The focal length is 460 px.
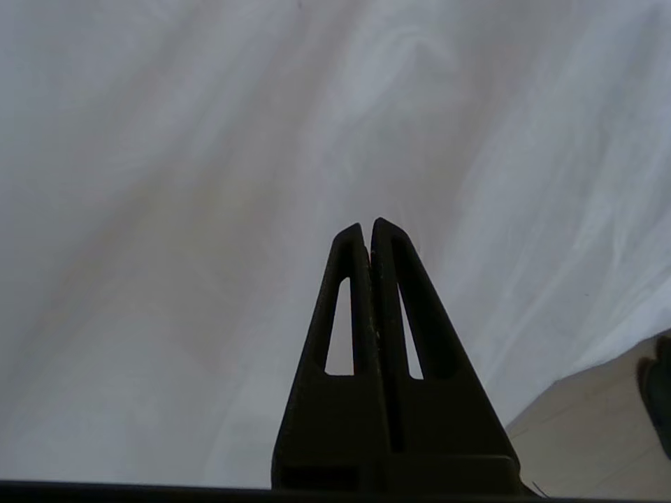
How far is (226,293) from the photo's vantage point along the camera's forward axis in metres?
0.26

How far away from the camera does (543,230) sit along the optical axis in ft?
1.27

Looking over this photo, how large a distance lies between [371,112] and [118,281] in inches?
7.51

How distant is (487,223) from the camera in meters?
0.36

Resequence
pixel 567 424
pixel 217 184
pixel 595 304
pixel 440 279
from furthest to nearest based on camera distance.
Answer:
pixel 567 424 → pixel 595 304 → pixel 440 279 → pixel 217 184

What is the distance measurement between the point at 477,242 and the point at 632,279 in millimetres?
214

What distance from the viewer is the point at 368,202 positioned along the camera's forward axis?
0.30m

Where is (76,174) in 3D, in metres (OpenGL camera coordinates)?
(-0.130, 0.039, -0.225)

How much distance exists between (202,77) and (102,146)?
62 millimetres

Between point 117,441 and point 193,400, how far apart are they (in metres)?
0.04

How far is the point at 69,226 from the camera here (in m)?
0.23

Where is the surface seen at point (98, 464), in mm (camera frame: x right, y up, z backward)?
(-120, -107, -223)

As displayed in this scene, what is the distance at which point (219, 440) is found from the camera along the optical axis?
0.25m

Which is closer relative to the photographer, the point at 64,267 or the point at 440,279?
the point at 64,267

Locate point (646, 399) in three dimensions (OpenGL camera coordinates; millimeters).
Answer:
(860, -411, -1254)

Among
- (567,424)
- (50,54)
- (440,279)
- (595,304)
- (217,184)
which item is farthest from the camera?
(567,424)

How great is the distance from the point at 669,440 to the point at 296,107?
1.52 m

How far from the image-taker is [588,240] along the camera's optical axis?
41.8 cm

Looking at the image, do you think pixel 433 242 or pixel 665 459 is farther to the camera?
pixel 665 459

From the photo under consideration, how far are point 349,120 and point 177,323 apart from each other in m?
0.17

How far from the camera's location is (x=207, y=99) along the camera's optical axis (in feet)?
0.82

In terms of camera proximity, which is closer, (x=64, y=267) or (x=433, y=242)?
(x=64, y=267)

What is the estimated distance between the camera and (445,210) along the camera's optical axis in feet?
1.12
